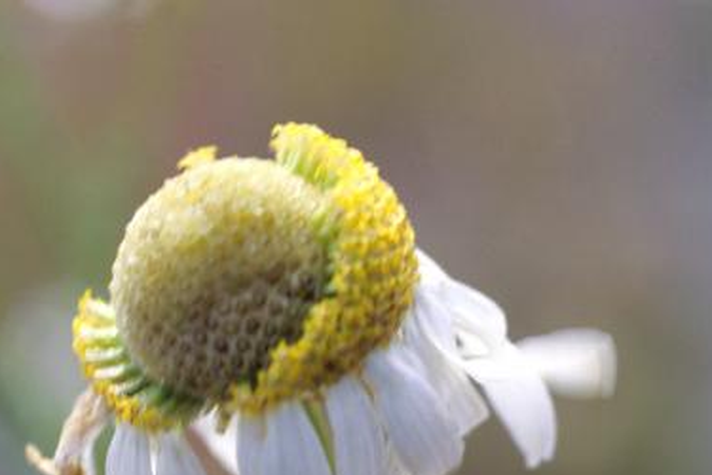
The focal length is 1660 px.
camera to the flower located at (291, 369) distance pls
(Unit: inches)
Depth: 1.8 in.

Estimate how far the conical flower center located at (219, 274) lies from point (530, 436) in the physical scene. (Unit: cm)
~1.1 cm

